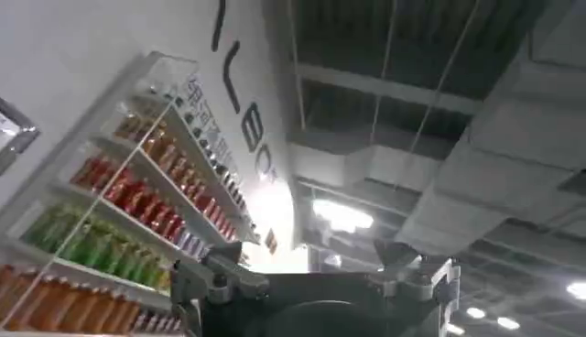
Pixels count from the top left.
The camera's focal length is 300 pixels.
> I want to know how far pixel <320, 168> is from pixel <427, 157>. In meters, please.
~1.79 meters.
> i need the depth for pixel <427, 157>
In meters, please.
~4.61 meters.
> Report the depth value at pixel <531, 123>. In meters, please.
~2.83 meters.
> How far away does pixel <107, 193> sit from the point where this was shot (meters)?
~1.58 meters.
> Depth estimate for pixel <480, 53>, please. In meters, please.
~3.83 meters.
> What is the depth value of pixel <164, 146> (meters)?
~1.83 meters.
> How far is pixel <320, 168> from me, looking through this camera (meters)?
~5.45 meters.
